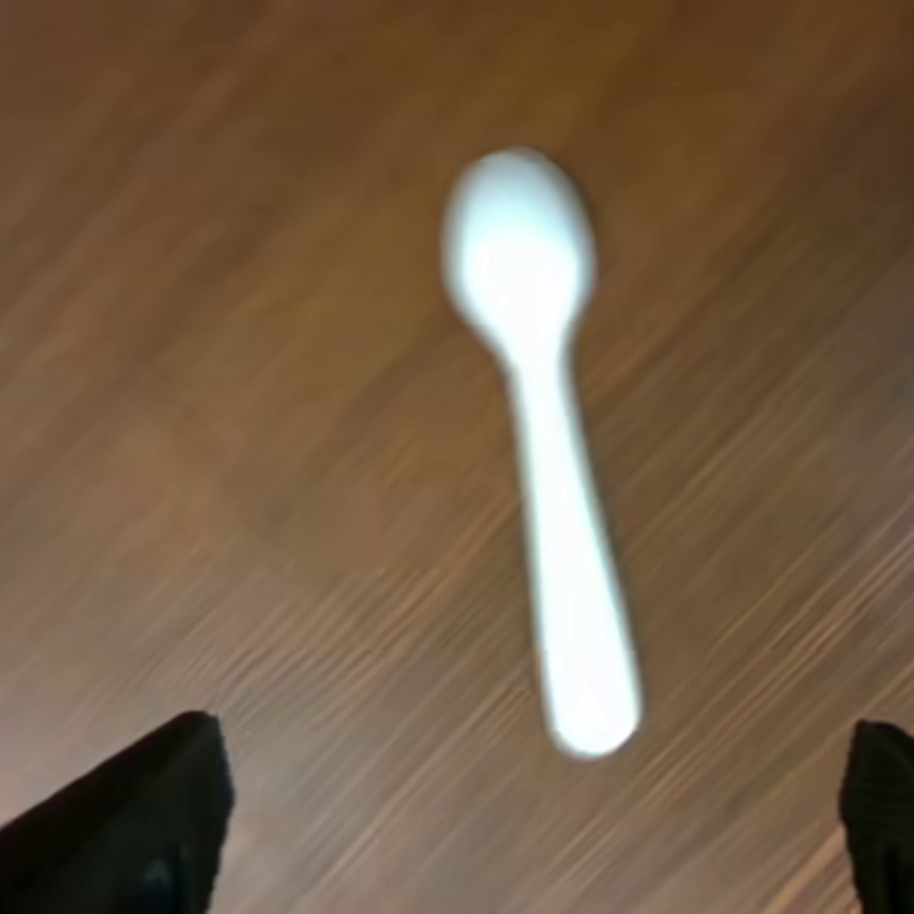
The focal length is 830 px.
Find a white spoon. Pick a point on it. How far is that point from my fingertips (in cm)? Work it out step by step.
Where the fingertips would meet: at (531, 757), depth ~ 9.5 cm
White spoon: at (516, 219), depth ~ 21.1 cm
Ahead = object depth - fingertip depth = 21.1 - 9.5 = 11.6 cm
Right of the fingertips ~ -0.4 cm
Down from the fingertips ~ -9.5 cm
Total distance = sqrt(ahead**2 + right**2 + down**2) = sqrt(11.6**2 + (-0.4)**2 + (-9.5)**2) = 15.0 cm
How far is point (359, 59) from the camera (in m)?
0.218
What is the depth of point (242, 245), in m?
0.221
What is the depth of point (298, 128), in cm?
21.9
